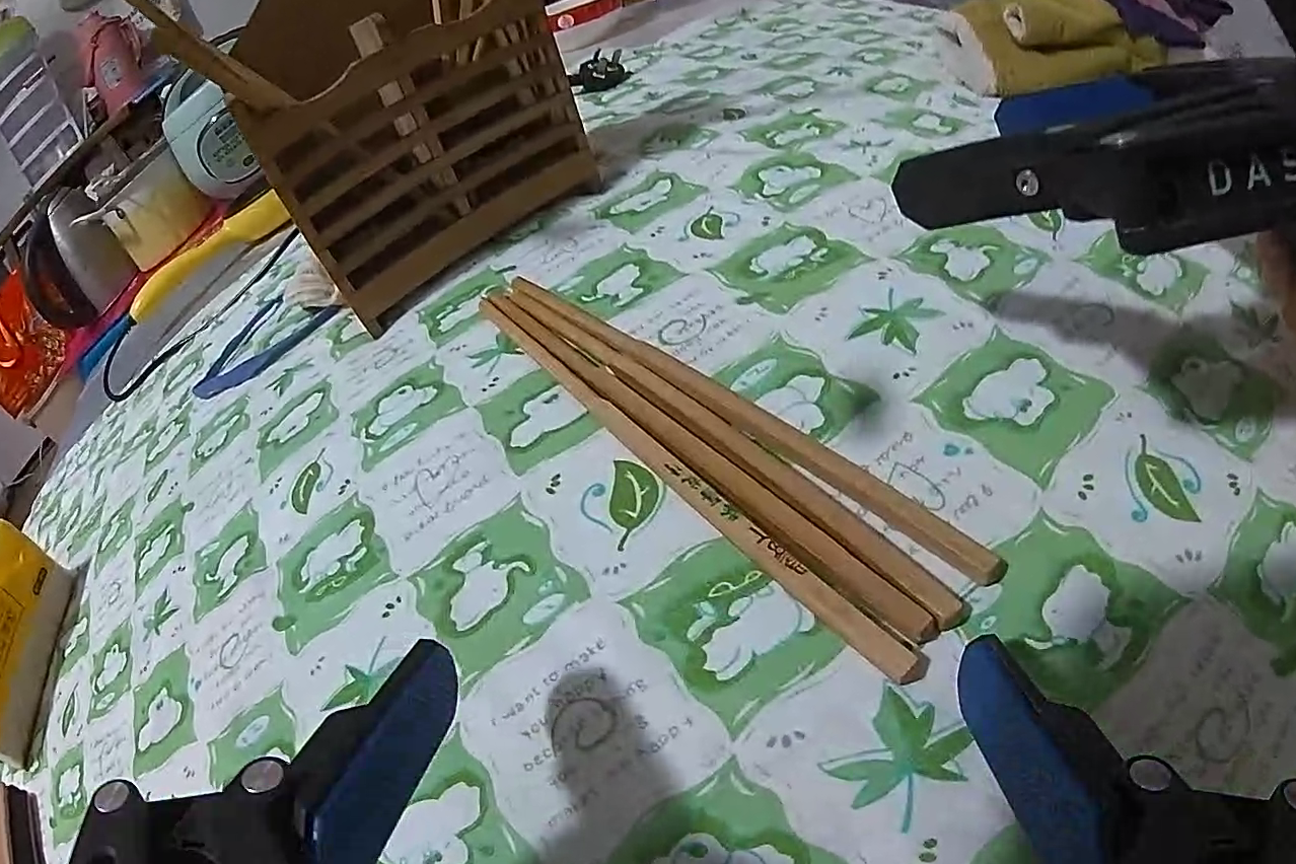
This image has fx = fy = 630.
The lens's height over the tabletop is 12.4 centimetres.
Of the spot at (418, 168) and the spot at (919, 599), the spot at (418, 168) is higher.
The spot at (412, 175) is 5.4 centimetres above the tabletop.
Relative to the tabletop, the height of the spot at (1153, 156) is 8.3 centimetres.
